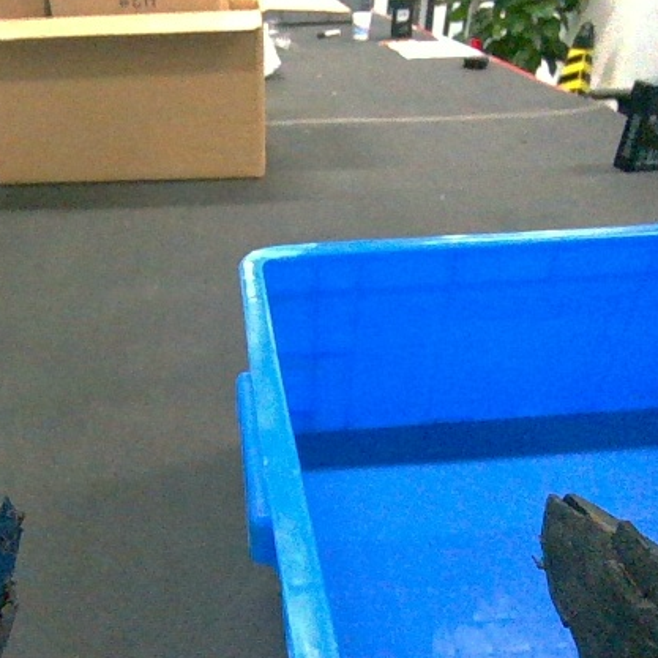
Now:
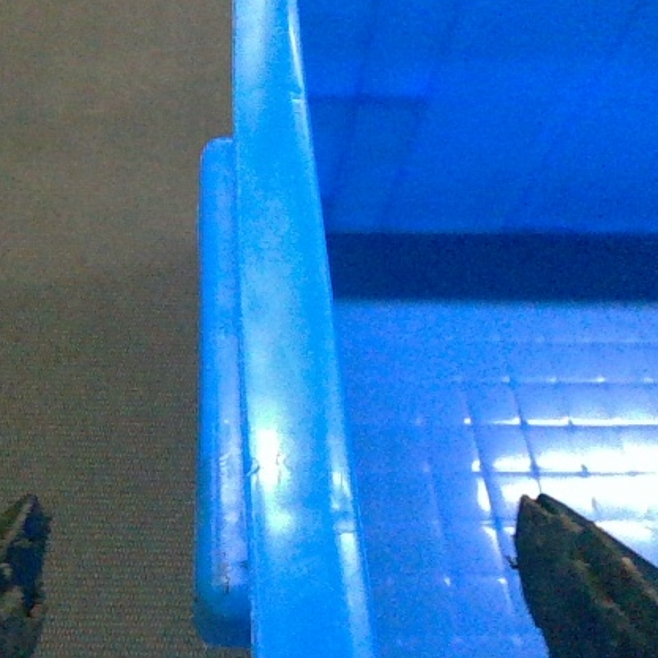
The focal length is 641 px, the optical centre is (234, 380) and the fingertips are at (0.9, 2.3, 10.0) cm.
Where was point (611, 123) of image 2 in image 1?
[463, 352]
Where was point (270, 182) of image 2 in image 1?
[267, 385]
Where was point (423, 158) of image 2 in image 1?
[360, 384]
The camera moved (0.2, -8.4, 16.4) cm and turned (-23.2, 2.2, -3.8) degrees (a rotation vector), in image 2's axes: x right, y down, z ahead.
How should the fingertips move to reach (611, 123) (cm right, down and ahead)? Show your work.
Same point in image 1: (463, 352)
Lens distortion: small
Corrected for the turn = (463, 352) rotated by (23.2, -2.2, 3.8) degrees = (468, 91)
Parallax in x = 468 − 611 = -143 px
Pixels from centre = 468 − 234 = 234 px
Depth = (focal length × move right − pixels from centre × move ahead) / parallax = (641 × 0.2 − 234 × 16.4) / (-143) = (128.2 − 3837.6) / (-143) = -3709.4 / (-143) = 25.9 cm
Right of the camera ≈ 15.4 cm
Down from the camera ≈ -10.5 cm
Offset = (right, down, depth) − fingertips = (15.4, -10.5, 25.9) − (0.9, 2.3, 10.0) = (14.5, -12.8, 15.9) cm
Would the fingertips close on that exact spot? no
